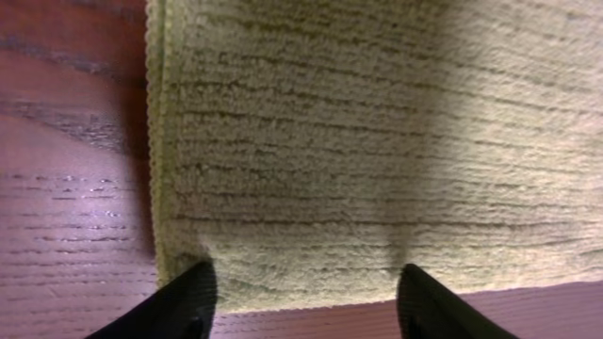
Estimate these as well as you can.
Prompt: Camera-to-spot at pixel [215, 198] range in meters?
Response: 0.086 meters

Prompt: If I'm looking through this camera, how far away is the spot at pixel [252, 78] in meters?
Response: 0.079 meters

Prompt: Camera distance of the spot at pixel [529, 166] in meters?
Response: 0.123 meters

Prompt: is the spot at pixel [391, 234] nearer to camera compared to the spot at pixel [335, 49]
Yes or no?
Response: no

Prompt: what depth is the spot at pixel [458, 314] at
Report lengths in meters.
Response: 0.063 meters

Prompt: What's the distance from my viewpoint to the spot at pixel [373, 176] in meters?
Response: 0.100 meters

Prompt: How much distance lies between the spot at pixel [373, 176] and the spot at pixel [458, 314], point to point in meters?
Response: 0.047 meters

